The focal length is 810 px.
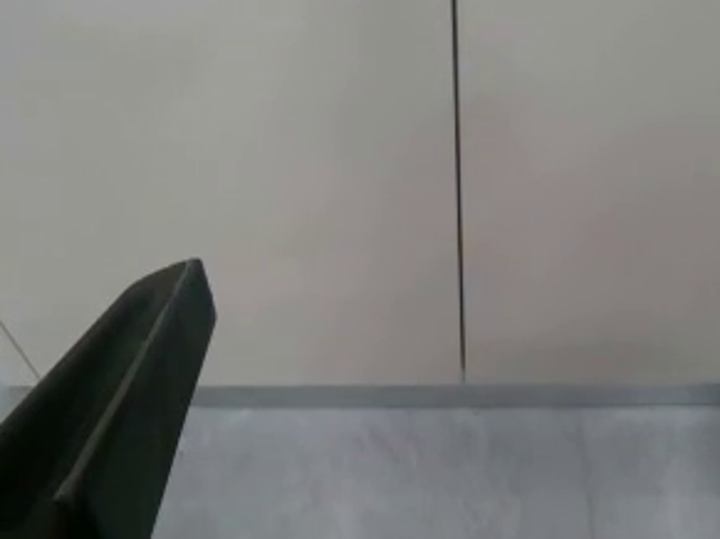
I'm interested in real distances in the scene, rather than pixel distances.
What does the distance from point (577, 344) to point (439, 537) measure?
0.733 ft

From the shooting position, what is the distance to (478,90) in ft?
1.669

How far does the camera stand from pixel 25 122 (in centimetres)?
55.1

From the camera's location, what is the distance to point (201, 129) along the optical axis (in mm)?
546

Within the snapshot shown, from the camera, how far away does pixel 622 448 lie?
0.778 metres

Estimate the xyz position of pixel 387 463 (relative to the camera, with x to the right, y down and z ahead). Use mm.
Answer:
(28, 193, 791)

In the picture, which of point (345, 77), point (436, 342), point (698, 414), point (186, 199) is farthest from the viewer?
point (698, 414)

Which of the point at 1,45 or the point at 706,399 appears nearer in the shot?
the point at 1,45

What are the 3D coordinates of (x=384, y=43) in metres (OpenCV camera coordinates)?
(0.016, -0.136, 0.491)

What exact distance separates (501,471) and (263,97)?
443mm

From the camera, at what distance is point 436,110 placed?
1.712 ft

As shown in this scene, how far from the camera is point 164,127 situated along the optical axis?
54.7 centimetres

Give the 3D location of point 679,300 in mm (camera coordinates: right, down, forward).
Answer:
(263, 25, 635)

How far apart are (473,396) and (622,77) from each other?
41.6cm

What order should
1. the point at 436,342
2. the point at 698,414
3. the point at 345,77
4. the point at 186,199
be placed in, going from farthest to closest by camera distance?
the point at 698,414 → the point at 436,342 → the point at 186,199 → the point at 345,77

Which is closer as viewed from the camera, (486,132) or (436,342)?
(486,132)

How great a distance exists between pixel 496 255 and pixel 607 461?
292 mm

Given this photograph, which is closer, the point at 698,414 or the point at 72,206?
the point at 72,206

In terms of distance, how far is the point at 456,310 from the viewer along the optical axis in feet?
2.169

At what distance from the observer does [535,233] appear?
23.40 inches

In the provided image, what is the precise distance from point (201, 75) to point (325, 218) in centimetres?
13.6

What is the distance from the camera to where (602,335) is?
67.5cm

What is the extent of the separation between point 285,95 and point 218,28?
0.186 ft
